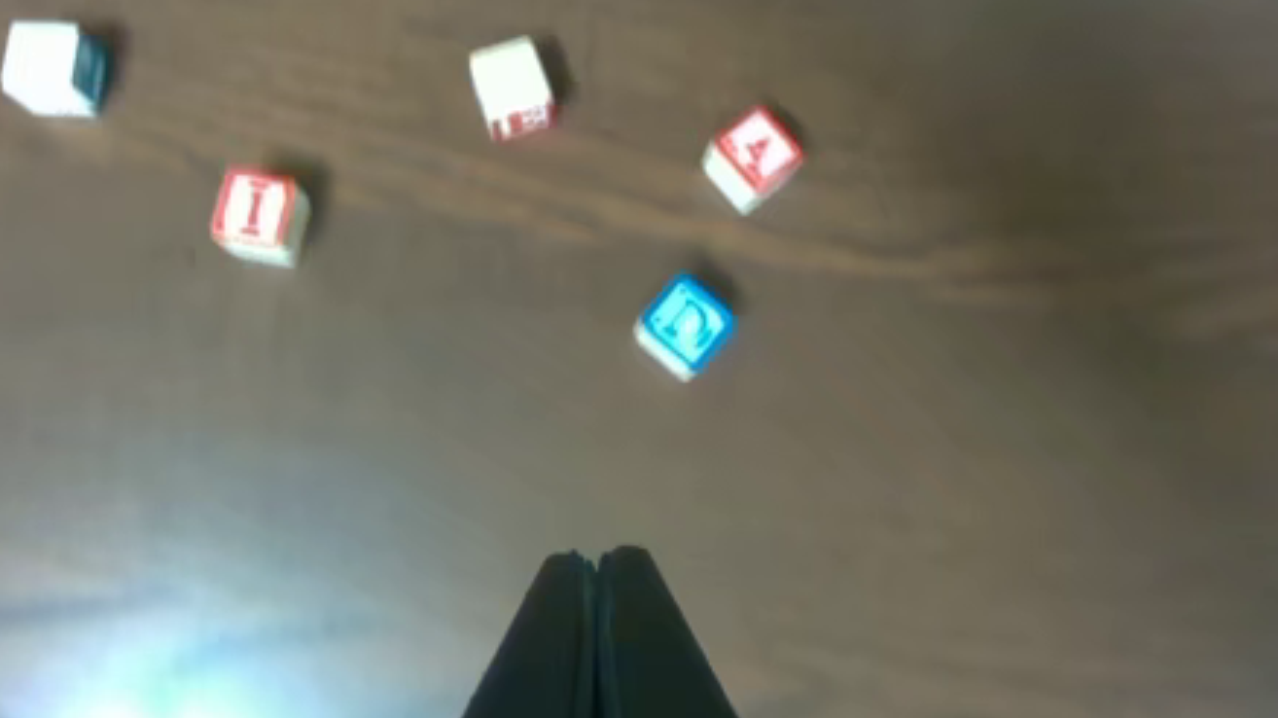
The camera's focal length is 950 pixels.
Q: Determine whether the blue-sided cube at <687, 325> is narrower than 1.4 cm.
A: nope
